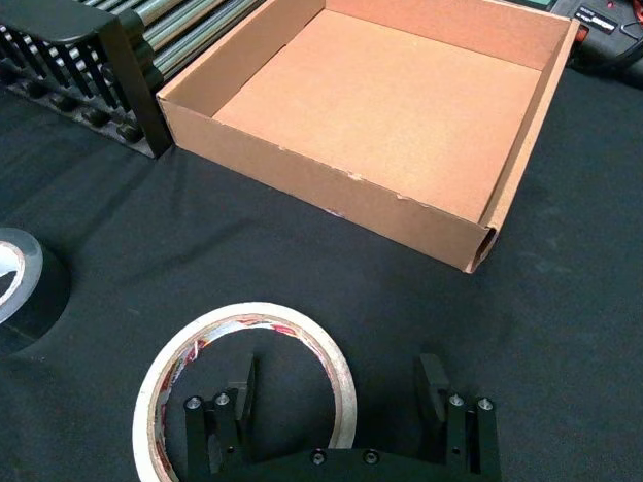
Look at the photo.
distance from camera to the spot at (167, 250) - 8.7 in
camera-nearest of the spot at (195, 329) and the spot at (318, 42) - the spot at (195, 329)
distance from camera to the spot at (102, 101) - 10.3 in
